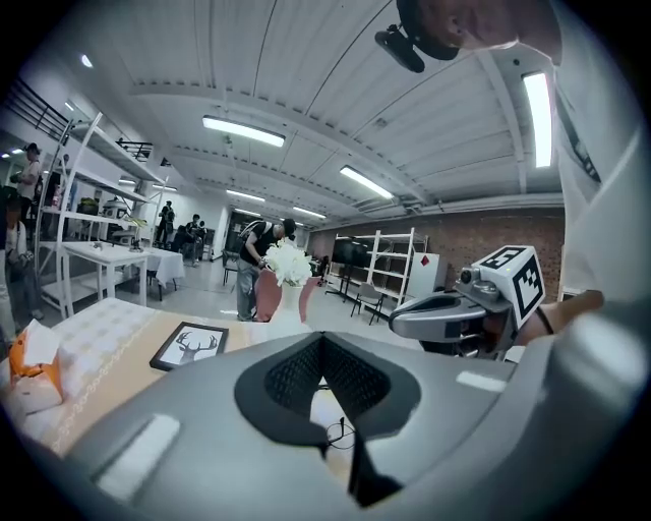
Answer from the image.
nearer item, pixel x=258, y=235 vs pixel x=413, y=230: Pixel x=258, y=235.
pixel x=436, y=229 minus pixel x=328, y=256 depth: -225 centimeters.
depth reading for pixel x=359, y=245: 433 centimeters.
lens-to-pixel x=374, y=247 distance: 381 centimeters.
